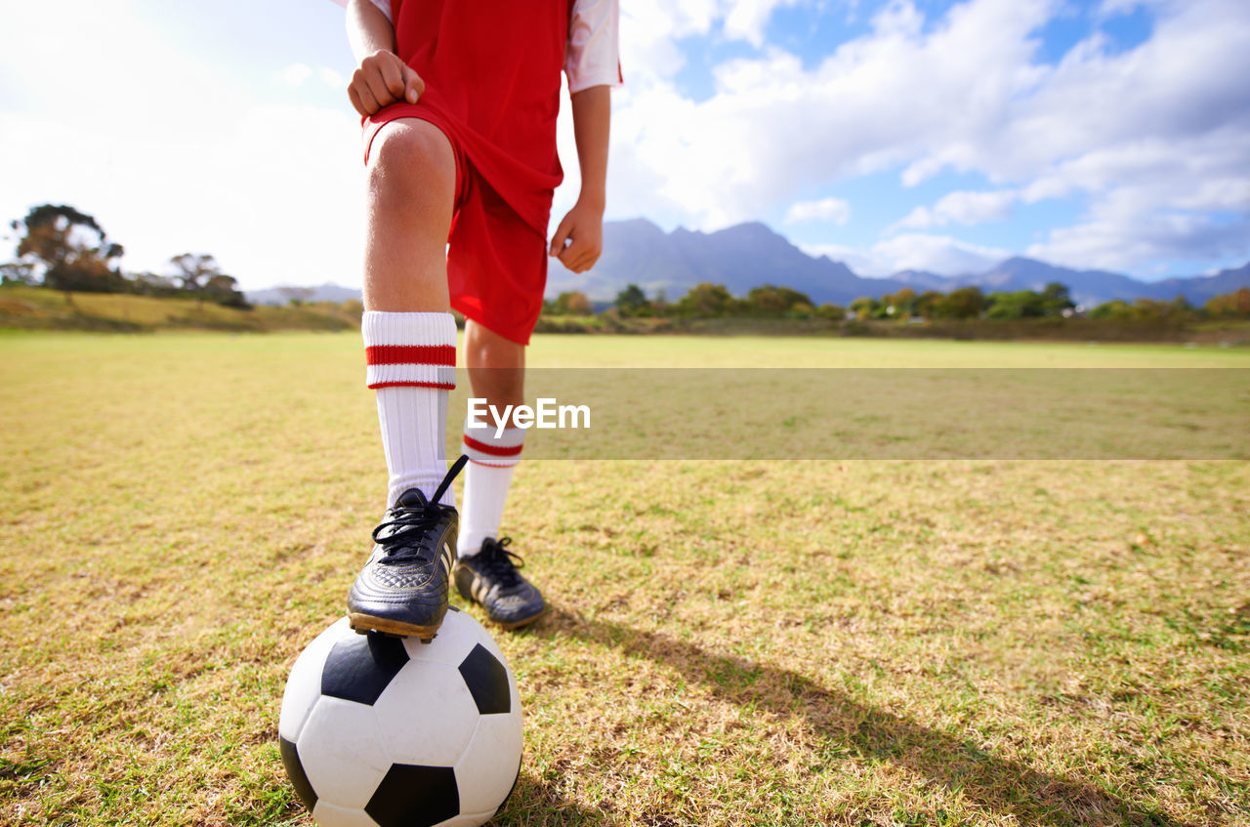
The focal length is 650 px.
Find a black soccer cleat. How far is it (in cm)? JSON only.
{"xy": [407, 566], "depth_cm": 51.4}
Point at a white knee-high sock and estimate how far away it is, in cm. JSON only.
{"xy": [413, 393], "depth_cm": 56.0}
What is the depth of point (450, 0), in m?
0.66
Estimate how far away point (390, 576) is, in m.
0.51
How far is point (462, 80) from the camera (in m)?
0.65
